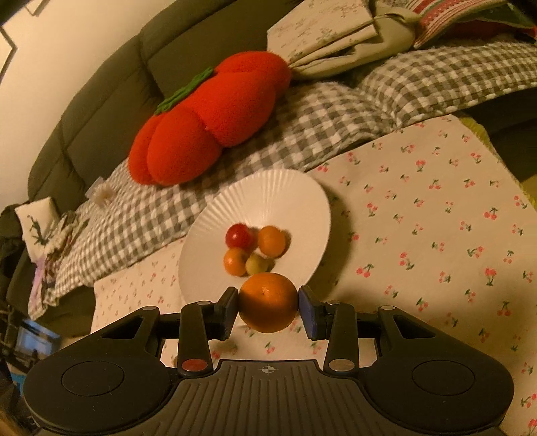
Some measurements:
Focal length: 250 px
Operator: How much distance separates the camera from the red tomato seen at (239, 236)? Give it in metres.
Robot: 0.311 m.
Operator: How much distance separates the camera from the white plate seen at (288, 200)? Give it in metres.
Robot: 0.312 m.
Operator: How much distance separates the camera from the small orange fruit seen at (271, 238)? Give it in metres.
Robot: 0.279 m.
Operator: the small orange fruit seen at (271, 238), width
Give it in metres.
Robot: 0.032 m.
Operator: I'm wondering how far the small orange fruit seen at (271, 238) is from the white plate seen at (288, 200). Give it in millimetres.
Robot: 61 mm.
